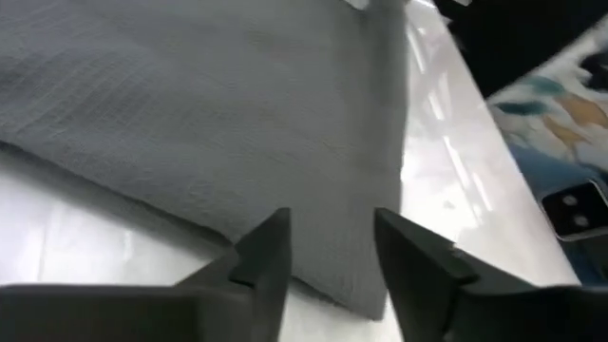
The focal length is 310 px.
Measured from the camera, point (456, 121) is 0.287 m away.
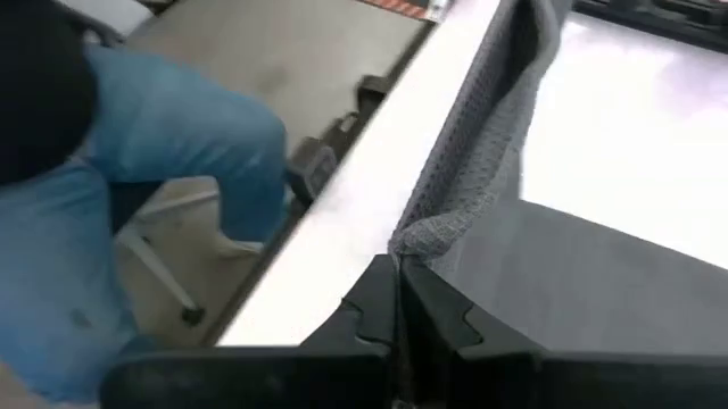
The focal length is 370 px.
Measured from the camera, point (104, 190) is 0.831 m away.
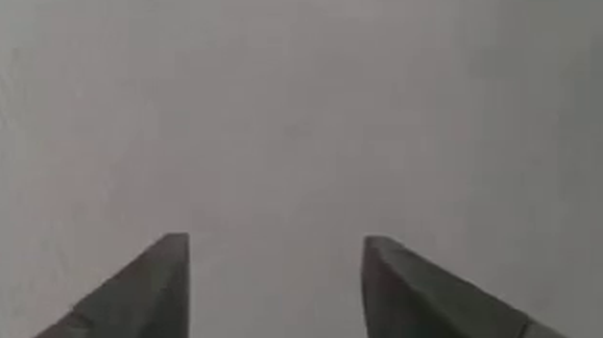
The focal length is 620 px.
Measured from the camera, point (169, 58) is 0.156 m away.
